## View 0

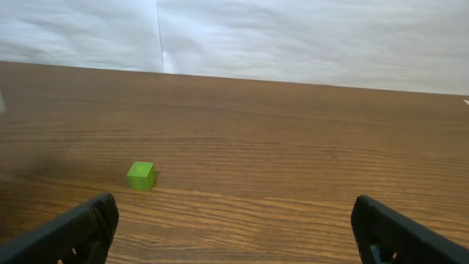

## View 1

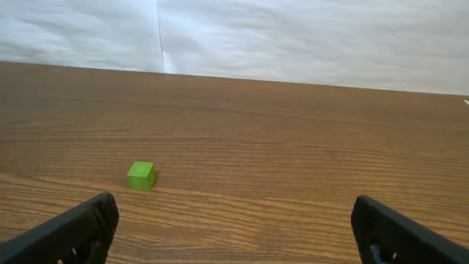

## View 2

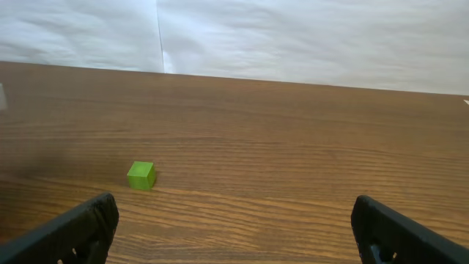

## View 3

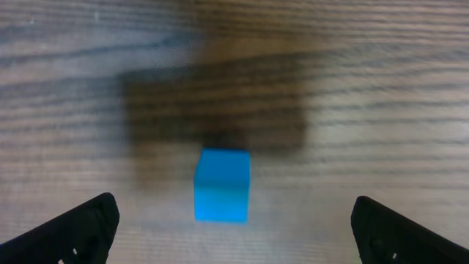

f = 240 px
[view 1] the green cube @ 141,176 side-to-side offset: left: 123 mm
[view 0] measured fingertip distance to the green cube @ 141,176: 243 mm
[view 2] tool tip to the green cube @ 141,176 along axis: 172 mm
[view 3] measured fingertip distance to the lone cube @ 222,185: 13 mm
